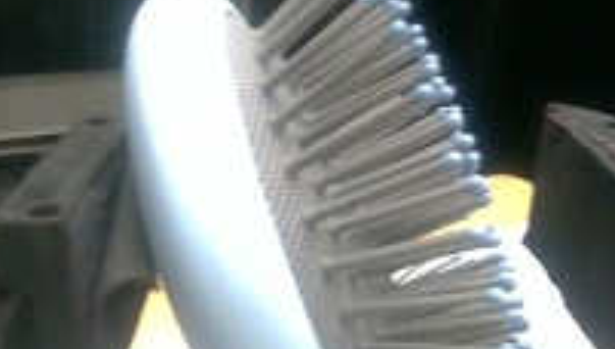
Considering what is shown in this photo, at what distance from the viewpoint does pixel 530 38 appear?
4.909 ft

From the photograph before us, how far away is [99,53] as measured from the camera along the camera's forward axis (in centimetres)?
169.3

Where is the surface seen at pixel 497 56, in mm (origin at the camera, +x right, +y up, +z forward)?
(416, 257, 1460)

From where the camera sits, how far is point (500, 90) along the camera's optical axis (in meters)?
1.507

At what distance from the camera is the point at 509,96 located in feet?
5.058

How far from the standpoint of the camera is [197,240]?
8.1cm

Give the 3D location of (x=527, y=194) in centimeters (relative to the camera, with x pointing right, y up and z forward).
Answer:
(19.5, -1.8, 58.5)

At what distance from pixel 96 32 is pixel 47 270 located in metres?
1.704

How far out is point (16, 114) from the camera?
157.3 cm

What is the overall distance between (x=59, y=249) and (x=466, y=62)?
147.1 cm

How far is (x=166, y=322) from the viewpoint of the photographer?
0.363m

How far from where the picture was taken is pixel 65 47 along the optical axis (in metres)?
1.638
